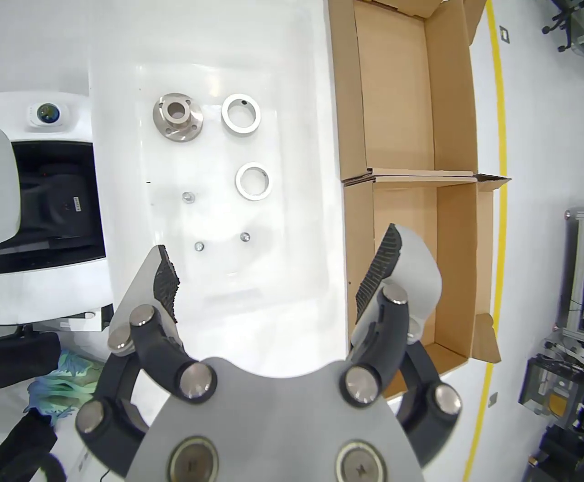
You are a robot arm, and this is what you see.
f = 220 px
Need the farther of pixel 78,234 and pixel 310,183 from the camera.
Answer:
pixel 78,234
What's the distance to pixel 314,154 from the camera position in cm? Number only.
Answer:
32.0
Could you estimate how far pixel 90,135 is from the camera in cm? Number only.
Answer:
49.7
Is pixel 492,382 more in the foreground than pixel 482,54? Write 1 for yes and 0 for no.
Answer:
0
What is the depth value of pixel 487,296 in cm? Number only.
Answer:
51.3
